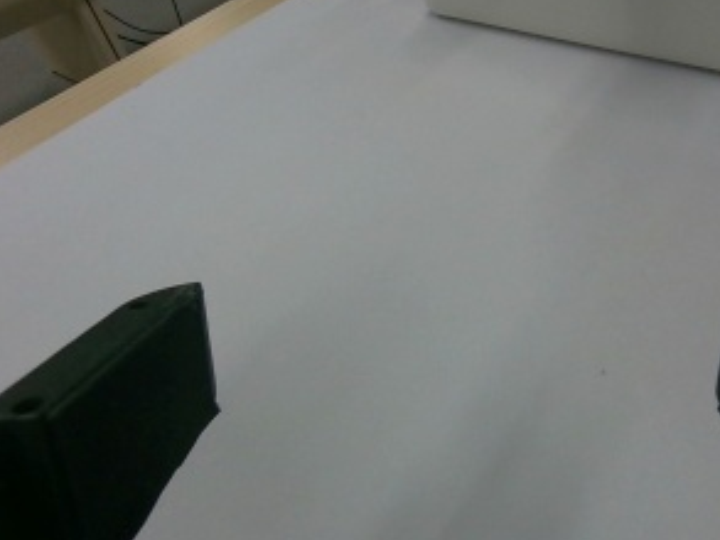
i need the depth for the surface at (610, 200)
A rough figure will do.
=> 25 cm.
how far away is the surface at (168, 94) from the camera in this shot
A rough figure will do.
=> 38 cm.
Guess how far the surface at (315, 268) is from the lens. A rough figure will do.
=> 25 cm.
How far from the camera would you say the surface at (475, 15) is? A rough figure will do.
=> 37 cm.
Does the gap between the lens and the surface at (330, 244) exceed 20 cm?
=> Yes.
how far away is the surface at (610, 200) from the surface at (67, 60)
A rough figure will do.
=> 194 cm.
